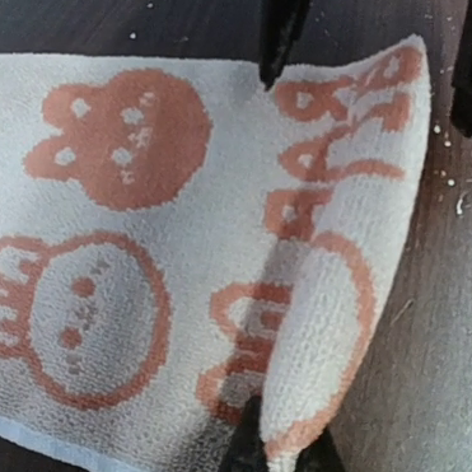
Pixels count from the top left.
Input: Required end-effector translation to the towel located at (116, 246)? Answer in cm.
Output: 5 centimeters left, 2 centimeters up, 4 centimeters forward
